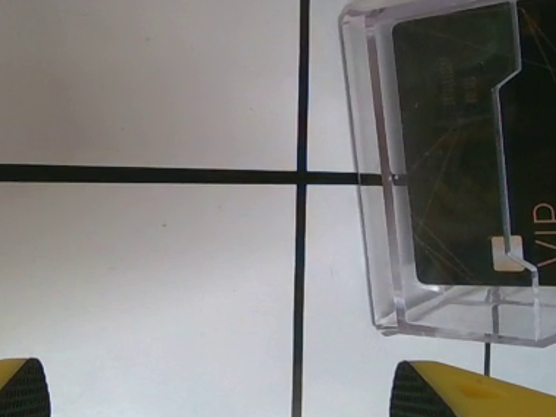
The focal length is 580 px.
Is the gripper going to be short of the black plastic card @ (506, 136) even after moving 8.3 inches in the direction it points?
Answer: No.
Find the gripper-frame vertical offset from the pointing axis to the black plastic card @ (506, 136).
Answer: 0.3 inches up.
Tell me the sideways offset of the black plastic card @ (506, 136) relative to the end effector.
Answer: 3.3 inches right.
